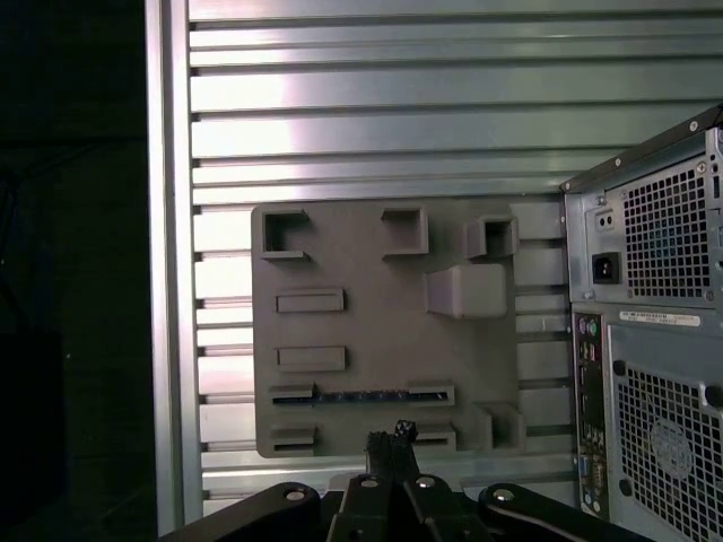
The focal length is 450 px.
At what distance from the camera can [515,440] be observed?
0.34 m

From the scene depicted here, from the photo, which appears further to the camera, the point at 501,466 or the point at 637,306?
the point at 501,466

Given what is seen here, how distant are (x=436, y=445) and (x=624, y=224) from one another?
0.21 meters

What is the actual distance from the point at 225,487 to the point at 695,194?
39.4cm

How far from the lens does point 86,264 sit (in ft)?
3.83

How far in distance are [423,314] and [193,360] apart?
0.20 meters

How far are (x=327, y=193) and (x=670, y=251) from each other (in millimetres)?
249

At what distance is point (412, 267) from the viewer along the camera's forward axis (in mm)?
371

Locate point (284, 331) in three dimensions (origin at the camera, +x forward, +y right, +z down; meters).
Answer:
(0.366, -0.063, 0.045)

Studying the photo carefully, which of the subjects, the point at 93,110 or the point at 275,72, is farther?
the point at 93,110

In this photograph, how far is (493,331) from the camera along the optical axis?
0.37 meters

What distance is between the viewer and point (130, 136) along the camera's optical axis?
1.18 metres

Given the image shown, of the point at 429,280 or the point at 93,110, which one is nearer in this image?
the point at 429,280

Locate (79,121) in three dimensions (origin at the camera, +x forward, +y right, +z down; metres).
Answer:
(1.185, -0.756, -0.414)

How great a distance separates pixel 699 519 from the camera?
0.24m

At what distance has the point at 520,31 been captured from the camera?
38.7 centimetres

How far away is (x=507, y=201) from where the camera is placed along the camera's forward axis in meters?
0.38
